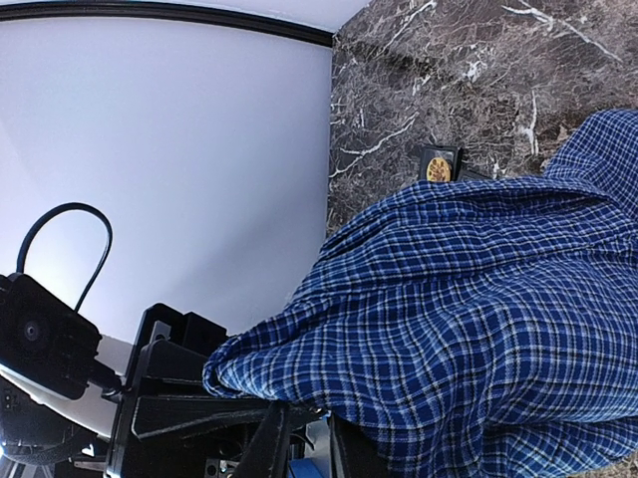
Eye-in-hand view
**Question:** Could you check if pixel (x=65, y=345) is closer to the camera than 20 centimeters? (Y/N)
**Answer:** Y

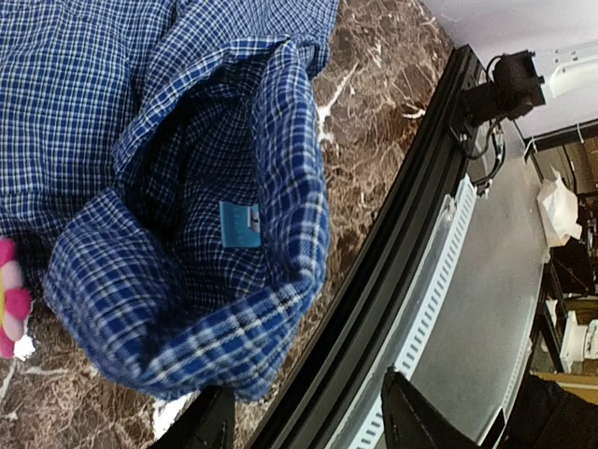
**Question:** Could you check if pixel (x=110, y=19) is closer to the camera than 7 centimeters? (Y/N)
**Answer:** N

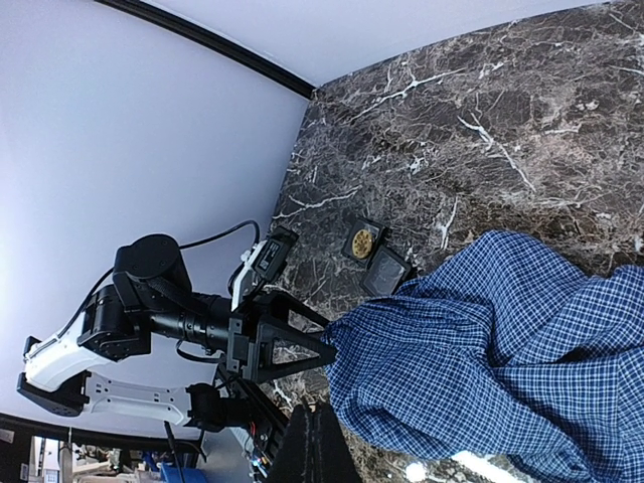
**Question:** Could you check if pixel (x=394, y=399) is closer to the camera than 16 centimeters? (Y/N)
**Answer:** N

